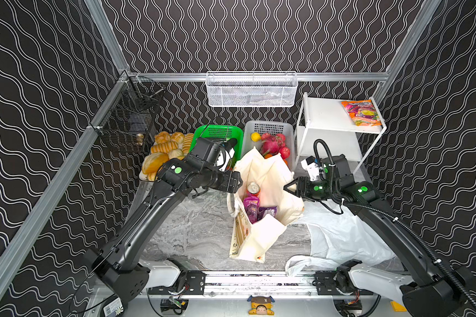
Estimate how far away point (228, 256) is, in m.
0.82
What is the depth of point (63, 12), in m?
0.62
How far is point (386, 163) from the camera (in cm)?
96.9
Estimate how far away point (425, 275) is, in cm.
40.5
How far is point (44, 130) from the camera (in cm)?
55.9
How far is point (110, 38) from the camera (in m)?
0.81
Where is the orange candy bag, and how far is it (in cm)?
(362, 113), 81.1 cm
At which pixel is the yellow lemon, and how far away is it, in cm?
(255, 136), 117.6 cm
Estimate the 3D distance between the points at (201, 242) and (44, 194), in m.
0.53
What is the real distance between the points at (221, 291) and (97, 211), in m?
0.54
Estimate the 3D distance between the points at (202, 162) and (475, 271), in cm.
82.1
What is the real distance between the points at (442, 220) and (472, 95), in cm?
39.7
